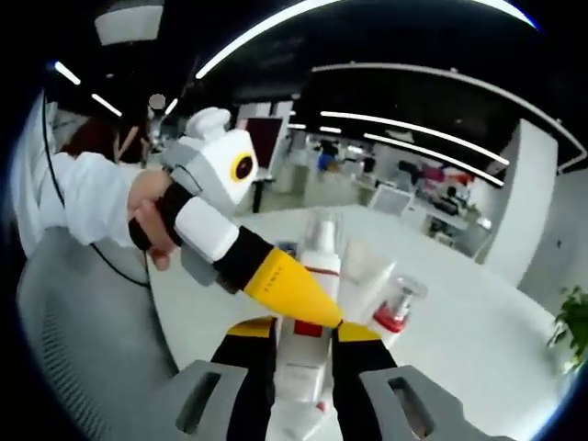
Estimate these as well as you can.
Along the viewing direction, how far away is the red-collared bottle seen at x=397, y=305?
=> 172 mm, roughly.
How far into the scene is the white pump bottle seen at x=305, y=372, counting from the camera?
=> Estimated at 81 mm.
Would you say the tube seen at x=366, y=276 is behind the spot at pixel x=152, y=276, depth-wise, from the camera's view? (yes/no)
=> No.
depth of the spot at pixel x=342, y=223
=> I'd estimate 823 mm.
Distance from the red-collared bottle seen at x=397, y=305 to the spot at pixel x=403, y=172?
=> roughly 4786 mm
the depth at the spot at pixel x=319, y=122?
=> It's 4540 mm away.
